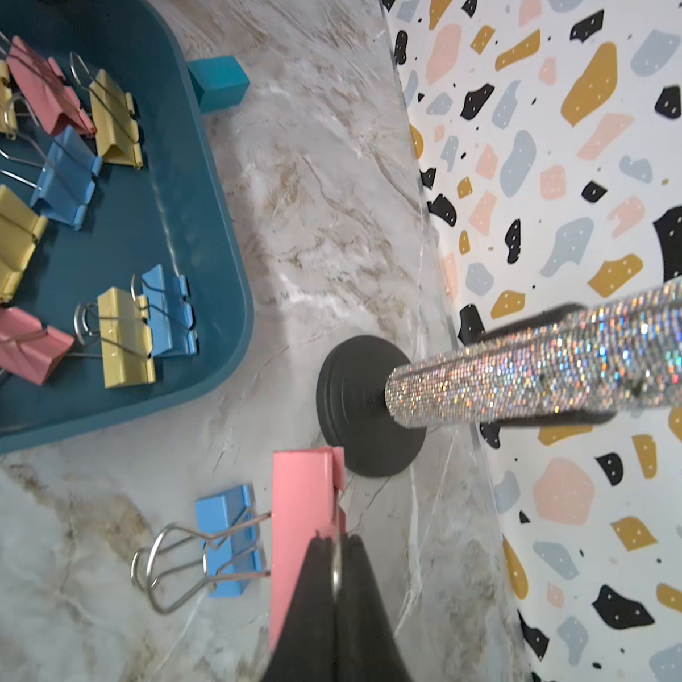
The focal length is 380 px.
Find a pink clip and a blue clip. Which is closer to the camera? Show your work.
Pink clip: at (29, 356), depth: about 18.9 cm
Blue clip: at (165, 292), depth: about 23.9 cm
Comparison: 18.9 < 23.9
Closer to the camera: pink clip
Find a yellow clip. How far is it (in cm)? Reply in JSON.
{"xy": [124, 330], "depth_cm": 22.0}
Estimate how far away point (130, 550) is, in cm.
21.0
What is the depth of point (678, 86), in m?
0.31
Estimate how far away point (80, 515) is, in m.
0.20
